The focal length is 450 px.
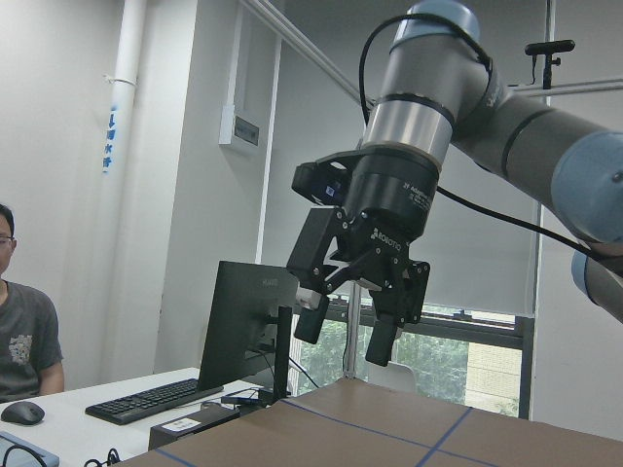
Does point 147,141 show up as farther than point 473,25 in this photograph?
Yes

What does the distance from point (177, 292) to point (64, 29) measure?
162.6cm

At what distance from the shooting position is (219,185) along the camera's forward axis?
2.785 meters

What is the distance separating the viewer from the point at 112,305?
8.509ft

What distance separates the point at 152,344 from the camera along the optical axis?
2.428 meters

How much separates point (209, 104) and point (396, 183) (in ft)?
8.265

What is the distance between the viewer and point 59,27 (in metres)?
2.534

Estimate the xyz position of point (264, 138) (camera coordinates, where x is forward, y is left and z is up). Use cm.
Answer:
(316.6, 33.1, 67.9)

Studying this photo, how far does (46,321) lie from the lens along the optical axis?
163.4 centimetres

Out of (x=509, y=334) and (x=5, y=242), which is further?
(x=509, y=334)

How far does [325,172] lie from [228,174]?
2496mm

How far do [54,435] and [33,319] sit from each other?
68.8 cm

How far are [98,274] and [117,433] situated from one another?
5.298 feet

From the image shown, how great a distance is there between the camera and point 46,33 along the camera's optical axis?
2.469 meters

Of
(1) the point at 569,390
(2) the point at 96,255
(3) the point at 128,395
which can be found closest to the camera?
(3) the point at 128,395

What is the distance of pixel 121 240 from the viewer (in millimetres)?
2613

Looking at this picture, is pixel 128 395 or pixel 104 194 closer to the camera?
pixel 128 395

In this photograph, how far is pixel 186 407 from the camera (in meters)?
1.365

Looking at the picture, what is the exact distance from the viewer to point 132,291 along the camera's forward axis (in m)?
2.534

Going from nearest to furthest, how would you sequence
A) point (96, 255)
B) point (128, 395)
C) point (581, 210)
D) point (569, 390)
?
point (581, 210) → point (128, 395) → point (569, 390) → point (96, 255)

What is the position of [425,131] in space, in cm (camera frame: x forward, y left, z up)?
(38.0, -9.6, 8.7)

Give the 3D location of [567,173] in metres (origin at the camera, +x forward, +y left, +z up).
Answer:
(0.348, -0.197, 0.048)

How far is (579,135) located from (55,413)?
135.0 cm
